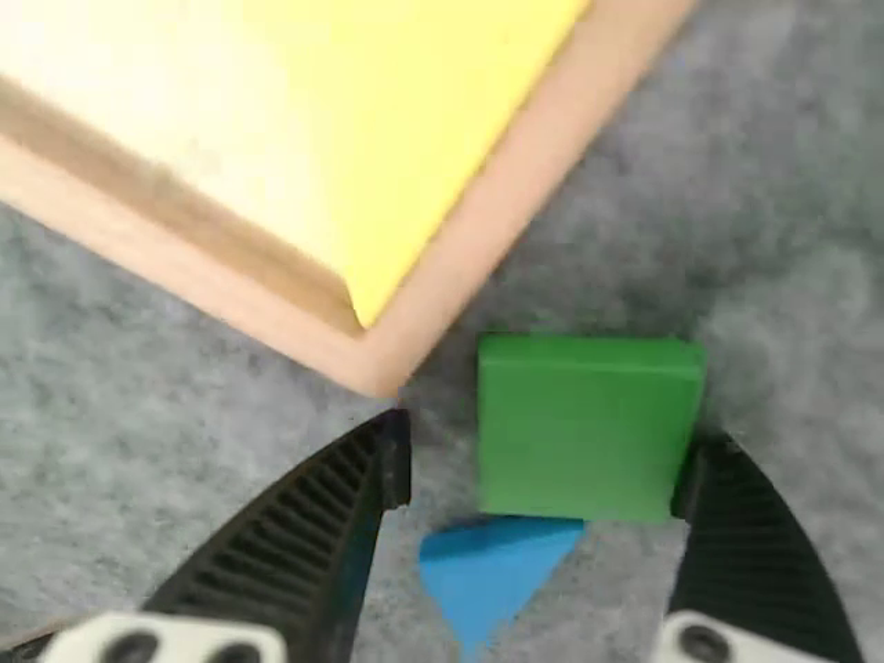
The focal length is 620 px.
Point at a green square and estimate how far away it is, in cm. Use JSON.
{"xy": [587, 417], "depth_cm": 10.4}
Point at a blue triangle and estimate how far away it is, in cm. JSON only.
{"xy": [484, 569], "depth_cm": 12.4}
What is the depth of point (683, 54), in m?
0.084
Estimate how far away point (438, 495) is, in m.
0.127
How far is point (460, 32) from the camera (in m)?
0.076
